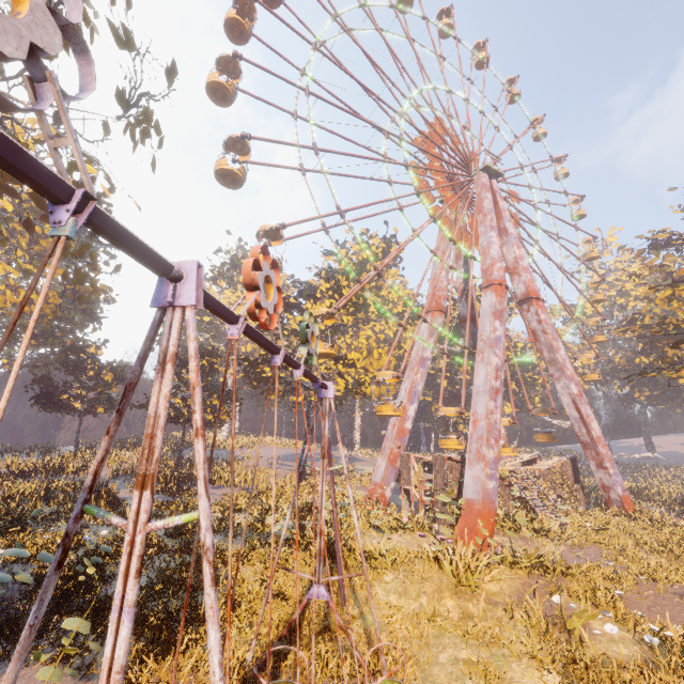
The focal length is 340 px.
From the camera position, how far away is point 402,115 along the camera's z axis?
26.7 metres

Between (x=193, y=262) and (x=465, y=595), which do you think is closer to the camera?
(x=193, y=262)

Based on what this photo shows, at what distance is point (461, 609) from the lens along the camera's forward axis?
977 cm

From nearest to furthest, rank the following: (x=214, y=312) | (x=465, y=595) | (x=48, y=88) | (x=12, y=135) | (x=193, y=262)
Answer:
1. (x=48, y=88)
2. (x=193, y=262)
3. (x=214, y=312)
4. (x=465, y=595)
5. (x=12, y=135)

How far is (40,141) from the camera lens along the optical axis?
1304 cm

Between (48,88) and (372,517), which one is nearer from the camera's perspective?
(48,88)

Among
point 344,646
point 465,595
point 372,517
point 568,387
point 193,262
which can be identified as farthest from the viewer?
point 568,387

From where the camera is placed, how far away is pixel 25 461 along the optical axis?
30.7 meters

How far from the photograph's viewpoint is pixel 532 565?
1241 cm

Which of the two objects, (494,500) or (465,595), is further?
(494,500)

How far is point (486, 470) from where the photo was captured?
683 inches

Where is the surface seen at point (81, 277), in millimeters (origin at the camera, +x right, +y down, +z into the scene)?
(-13590, -3377, 17859)

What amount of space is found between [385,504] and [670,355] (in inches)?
1284

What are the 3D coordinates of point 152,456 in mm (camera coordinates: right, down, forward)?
(-1421, 861, 2562)

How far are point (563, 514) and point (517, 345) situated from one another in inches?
1438

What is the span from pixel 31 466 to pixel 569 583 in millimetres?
38108

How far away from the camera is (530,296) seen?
83.8 ft

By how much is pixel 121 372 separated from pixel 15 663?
137 ft

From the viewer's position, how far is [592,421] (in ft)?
78.8

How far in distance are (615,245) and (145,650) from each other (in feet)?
290

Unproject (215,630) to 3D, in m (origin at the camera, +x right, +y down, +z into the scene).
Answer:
(-0.80, 1.83, 2.17)

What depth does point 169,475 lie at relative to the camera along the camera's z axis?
28344 mm

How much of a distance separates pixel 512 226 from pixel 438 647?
1111 inches
